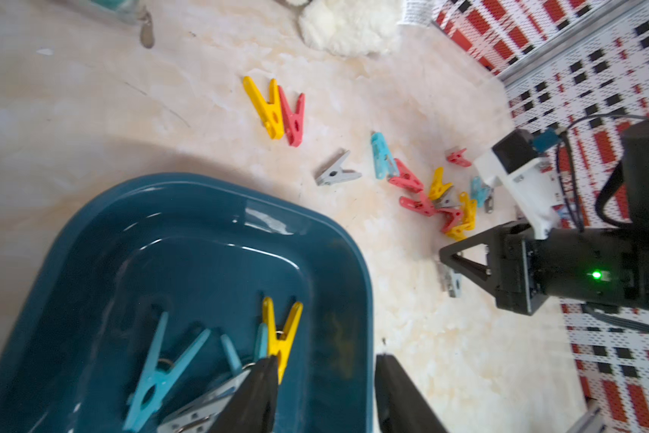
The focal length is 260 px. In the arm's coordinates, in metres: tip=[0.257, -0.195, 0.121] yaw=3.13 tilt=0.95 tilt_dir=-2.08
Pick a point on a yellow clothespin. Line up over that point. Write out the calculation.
Yellow clothespin: at (281, 338)
Where the gripper would land: (241, 344)
Error right in the image ≈ 0.028 m
Error up in the image ≈ 0.003 m
Image right, in the arm's axes = (cos(yaw), sin(yaw)) = (cos(3.13), sin(3.13)) = (-1.000, 0.012)
Image up, in the arm's axes = (-sin(yaw), cos(yaw)) = (-0.012, -1.000)
Move = error right × image right + error up × image up = 0.028 × (-1.000, 0.012) + 0.003 × (-0.012, -1.000) = (-0.028, -0.003) m
Target = tip + move = (0.257, -0.195) + (-0.028, -0.003) = (0.229, -0.198) m
Length of the move = √((-0.028)² + (-0.003)²) = 0.028 m
Lined up before the move (within 0.02 m)? 0.028 ≥ 0.02, so no
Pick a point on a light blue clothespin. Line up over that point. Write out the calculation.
Light blue clothespin: at (151, 388)
Where the gripper would land: (241, 344)
Error right in the image ≈ -0.050 m
Error up in the image ≈ -0.020 m
Image right, in the arm's axes = (cos(yaw), sin(yaw)) = (cos(3.13), sin(3.13)) = (-1.000, 0.012)
Image up, in the arm's axes = (-sin(yaw), cos(yaw)) = (-0.012, -1.000)
Move = error right × image right + error up × image up = -0.050 × (-1.000, 0.012) + (-0.020) × (-0.012, -1.000) = (0.050, 0.019) m
Target = tip + move = (0.257, -0.195) + (0.050, 0.019) = (0.307, -0.176) m
Length of the move = √(0.050² + 0.019²) = 0.053 m
Lined up before the move (within 0.02 m)? 0.053 ≥ 0.02, so no
